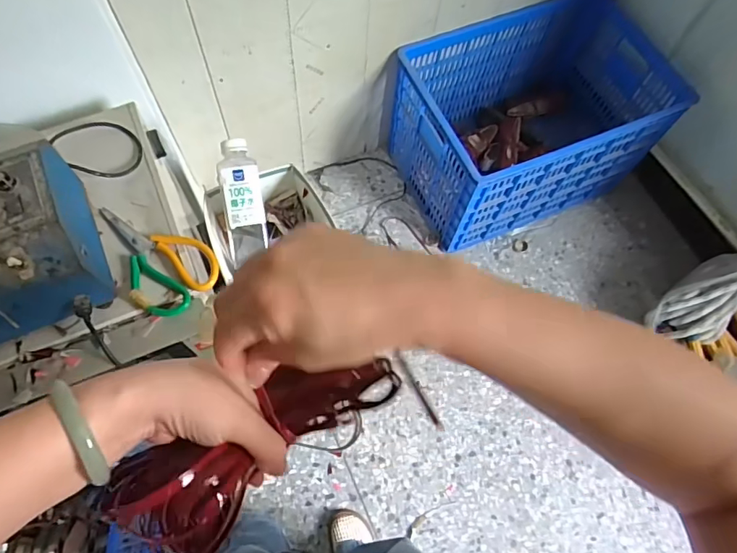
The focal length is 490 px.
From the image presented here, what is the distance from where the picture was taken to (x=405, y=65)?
53.90 inches

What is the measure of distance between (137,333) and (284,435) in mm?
356

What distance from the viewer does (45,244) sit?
0.50 metres

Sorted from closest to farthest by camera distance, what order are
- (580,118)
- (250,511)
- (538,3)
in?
(250,511)
(538,3)
(580,118)

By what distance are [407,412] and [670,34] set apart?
128.7cm

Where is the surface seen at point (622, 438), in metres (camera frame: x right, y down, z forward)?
(0.125, 0.080, 0.248)

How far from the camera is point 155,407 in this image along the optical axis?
0.954 feet

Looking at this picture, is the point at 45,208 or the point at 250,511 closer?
the point at 45,208

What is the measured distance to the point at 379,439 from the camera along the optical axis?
1.34 m

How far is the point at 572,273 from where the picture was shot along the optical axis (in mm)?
1562

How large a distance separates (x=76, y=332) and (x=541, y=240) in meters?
1.36

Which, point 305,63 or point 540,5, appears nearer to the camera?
point 305,63

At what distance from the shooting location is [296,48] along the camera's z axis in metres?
1.20

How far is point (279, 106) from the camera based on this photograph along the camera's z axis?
1324 mm

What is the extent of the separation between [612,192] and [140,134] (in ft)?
4.97

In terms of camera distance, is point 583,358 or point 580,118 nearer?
point 583,358

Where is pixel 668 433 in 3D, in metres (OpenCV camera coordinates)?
(0.141, 0.074, 0.238)

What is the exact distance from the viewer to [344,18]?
1.18 meters

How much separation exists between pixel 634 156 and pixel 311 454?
1.25 metres

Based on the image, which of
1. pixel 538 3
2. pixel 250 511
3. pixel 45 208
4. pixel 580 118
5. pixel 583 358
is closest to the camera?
pixel 583 358

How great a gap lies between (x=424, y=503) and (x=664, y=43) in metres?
1.45

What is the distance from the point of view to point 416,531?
126.6cm

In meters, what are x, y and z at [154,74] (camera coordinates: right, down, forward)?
(-0.469, -0.443, 1.070)
